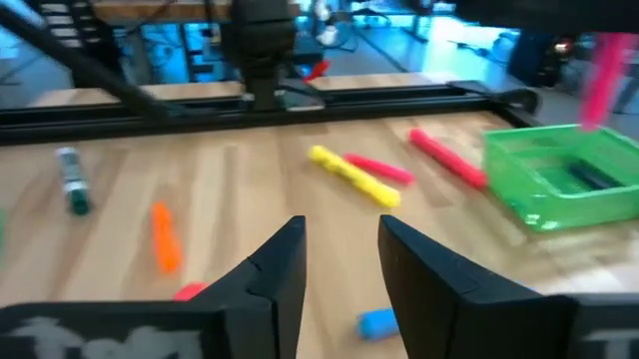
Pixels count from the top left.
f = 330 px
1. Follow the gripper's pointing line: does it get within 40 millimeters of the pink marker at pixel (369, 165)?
nope
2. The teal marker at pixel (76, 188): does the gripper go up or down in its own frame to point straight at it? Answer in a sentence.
In the gripper's frame, pointing straight at the teal marker at pixel (76, 188) requires the gripper to move down.
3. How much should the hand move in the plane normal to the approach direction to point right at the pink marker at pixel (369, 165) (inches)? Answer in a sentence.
Aligning the claw with the pink marker at pixel (369, 165) in the gripper's frame takes 2.0 inches right and 2.6 inches down.
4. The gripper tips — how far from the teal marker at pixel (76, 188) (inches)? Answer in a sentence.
The straight-line distance between the gripper tips and the teal marker at pixel (76, 188) is 12.9 inches.
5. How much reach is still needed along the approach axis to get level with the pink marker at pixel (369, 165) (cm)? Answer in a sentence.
Only counting the approach direction, the pink marker at pixel (369, 165) is forward of the fingertip plane by 26.6 centimeters.
